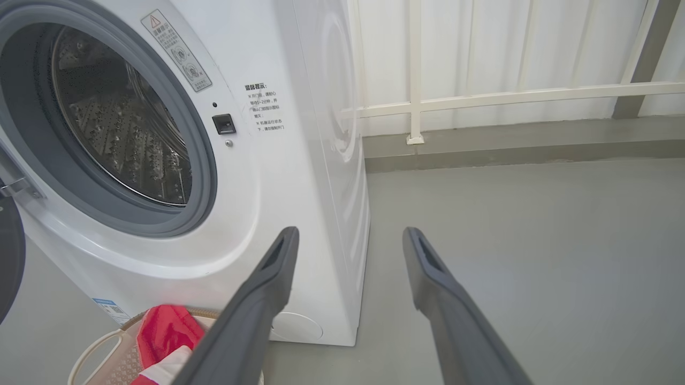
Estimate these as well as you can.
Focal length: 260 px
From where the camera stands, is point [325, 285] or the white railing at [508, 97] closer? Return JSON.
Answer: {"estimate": "point [325, 285]"}
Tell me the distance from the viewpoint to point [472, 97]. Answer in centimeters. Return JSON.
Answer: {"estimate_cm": 91.5}
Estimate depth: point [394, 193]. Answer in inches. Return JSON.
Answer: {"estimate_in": 34.7}
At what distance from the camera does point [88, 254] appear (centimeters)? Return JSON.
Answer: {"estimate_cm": 42.3}
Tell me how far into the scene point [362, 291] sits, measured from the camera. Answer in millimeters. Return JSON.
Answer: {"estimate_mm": 567}
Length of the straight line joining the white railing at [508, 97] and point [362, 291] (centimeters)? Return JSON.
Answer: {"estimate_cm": 84.0}
